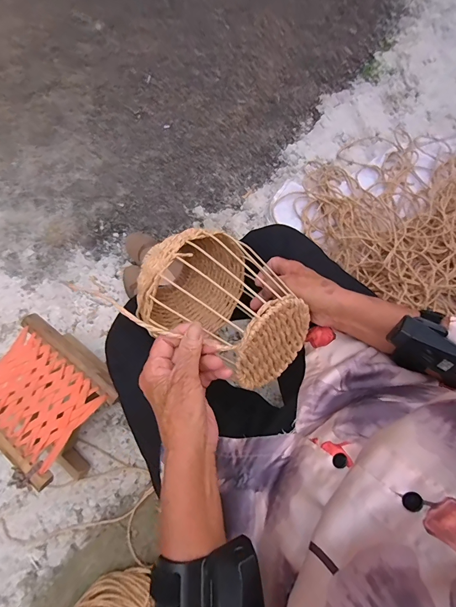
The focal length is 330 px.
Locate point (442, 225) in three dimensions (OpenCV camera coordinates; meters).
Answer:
(0.612, -0.222, 0.952)

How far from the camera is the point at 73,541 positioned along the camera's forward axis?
726 mm

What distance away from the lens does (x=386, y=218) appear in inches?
37.38

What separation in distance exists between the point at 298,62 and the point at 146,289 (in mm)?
1368

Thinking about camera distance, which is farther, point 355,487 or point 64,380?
point 64,380

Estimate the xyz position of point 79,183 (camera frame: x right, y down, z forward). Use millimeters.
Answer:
(-494, -398, 1093)

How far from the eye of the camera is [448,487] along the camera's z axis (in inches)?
8.26

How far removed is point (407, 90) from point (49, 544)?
70.88 inches

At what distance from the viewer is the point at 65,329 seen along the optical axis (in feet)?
2.926

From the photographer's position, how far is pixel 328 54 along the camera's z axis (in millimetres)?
1332

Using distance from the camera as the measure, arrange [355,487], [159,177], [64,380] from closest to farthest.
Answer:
[355,487]
[64,380]
[159,177]

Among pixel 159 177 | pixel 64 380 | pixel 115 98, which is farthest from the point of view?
pixel 115 98

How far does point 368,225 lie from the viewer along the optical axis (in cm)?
94.4

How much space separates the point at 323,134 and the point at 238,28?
69.9 cm

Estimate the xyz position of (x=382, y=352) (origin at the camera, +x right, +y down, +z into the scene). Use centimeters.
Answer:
(18.6, 5.9, 40.0)

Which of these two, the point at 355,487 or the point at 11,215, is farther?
the point at 11,215

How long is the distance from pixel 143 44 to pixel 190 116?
0.484 meters

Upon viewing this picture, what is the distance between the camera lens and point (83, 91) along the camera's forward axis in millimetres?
1285

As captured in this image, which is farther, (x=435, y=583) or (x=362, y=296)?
(x=362, y=296)

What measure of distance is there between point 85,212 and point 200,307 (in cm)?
69.8

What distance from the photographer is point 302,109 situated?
1.208 metres

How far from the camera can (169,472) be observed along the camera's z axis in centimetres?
27.8

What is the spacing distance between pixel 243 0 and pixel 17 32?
1006mm
